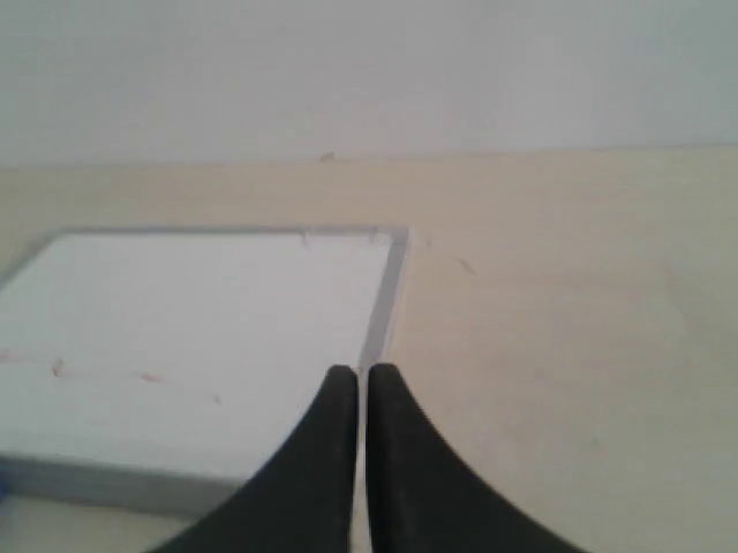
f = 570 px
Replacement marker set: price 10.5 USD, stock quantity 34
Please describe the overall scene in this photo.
A flat white panel with a grey frame lies on a pale beige surface, with a few faint reddish marks visible. Two dark, pointed gripper fingers extend into view from the bottom edge. A plain, light grey background is visible along the top, and the image is somewhat blurry.
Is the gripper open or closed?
The gripper appears to be closed, or very nearly so.
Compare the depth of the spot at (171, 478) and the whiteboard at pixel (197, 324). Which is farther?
the whiteboard at pixel (197, 324)
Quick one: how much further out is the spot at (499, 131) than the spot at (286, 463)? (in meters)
roughly 0.600 metres
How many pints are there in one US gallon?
Eight pints
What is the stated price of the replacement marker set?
10.5 USD
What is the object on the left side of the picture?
A whiteboard with a grey frame
